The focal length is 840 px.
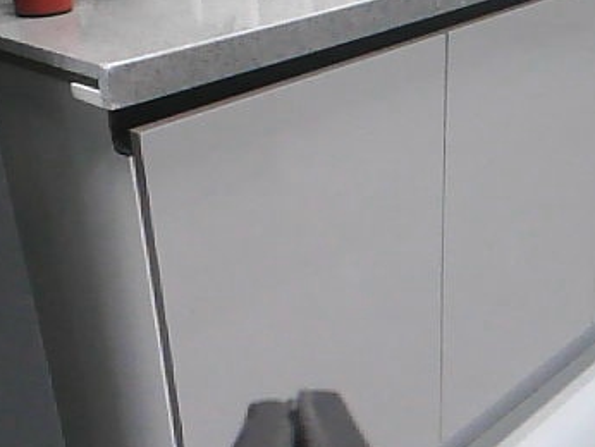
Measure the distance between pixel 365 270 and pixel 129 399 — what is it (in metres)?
0.311

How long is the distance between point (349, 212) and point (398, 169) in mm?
90

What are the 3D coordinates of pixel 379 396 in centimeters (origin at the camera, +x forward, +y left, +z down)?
(111.4, -10.8, 22.8)

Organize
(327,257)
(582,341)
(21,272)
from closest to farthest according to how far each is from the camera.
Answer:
(21,272) → (327,257) → (582,341)

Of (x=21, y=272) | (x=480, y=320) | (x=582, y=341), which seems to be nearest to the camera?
(x=21, y=272)

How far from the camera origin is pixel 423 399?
1.210 m

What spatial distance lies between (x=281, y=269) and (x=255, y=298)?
4.3cm

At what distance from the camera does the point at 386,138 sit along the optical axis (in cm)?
97.1

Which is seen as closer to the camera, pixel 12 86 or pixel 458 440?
pixel 12 86

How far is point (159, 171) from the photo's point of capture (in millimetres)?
774

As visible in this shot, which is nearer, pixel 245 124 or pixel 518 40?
pixel 245 124

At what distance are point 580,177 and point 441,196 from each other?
1.366ft

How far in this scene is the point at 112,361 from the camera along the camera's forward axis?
3.030 feet

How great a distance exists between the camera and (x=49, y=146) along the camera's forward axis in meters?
0.860

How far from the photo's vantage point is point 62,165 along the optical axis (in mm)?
853

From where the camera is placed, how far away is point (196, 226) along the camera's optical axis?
2.700 feet

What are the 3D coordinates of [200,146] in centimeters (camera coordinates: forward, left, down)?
(79.7, 9.2, -7.3)

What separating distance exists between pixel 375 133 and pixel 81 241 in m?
0.345

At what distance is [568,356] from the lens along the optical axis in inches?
67.21

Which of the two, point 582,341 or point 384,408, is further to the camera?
point 582,341

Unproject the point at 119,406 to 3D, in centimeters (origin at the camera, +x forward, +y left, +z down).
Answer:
(94.7, 19.9, 20.5)

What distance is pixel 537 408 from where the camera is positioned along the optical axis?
1673 mm

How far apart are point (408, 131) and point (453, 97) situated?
0.098 m
